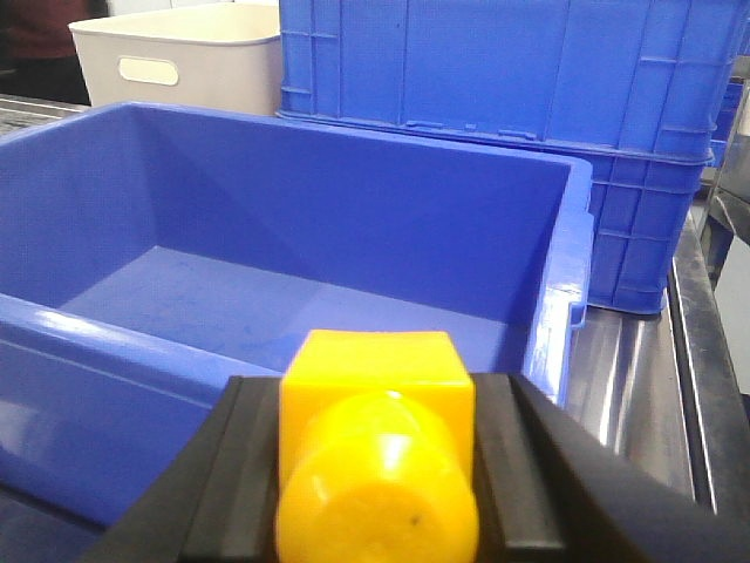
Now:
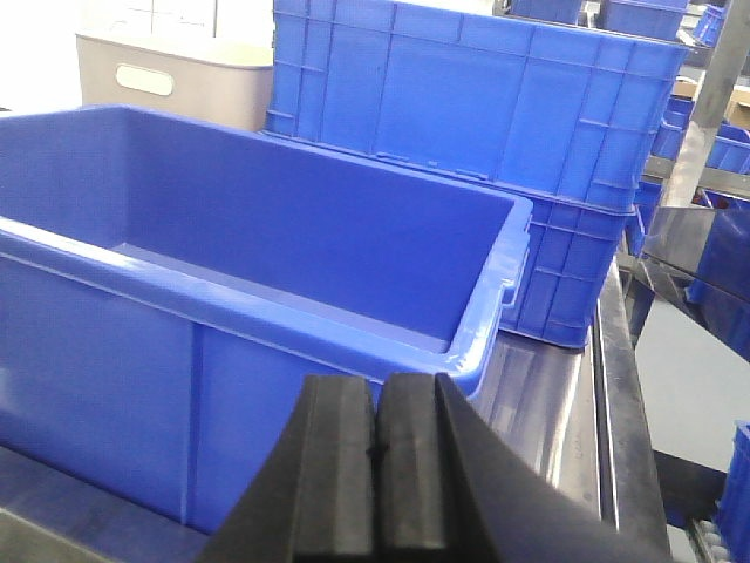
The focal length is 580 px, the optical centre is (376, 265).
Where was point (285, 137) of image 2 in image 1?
[305, 117]
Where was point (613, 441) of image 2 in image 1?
[705, 431]
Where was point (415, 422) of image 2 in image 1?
on the gripper
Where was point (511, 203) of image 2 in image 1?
[567, 168]
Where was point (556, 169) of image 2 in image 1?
[615, 118]
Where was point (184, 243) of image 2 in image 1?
[215, 241]
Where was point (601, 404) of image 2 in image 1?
[687, 383]
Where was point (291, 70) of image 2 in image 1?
[301, 40]
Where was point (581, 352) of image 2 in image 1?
[658, 318]
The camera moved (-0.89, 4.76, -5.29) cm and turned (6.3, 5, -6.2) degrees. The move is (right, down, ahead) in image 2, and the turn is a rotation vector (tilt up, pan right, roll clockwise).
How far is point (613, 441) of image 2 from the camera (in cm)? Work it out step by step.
Same point in image 1: (705, 431)
Lens distortion: small
With the camera's turn undone = (705, 431) rotated by (-6.3, -5, 6.2) degrees = (630, 526)
Disparity in y = 526 − 441 = 85 px
Pixels from centre = 526 − 265 = 261 px
Depth = (focal length × move down − pixels from centre × move ahead) ÷ disparity = (580 × 4.76 − 261 × (-5.29)) ÷ 85 = (2760.8 − (-1380.69)) ÷ 85 = 4141.49 ÷ 85 = 48.7 cm
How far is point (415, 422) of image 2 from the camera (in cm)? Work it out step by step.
Same point in image 1: it moves with the camera, so can't triangulate
Estimated depth ≈ 9.7 cm
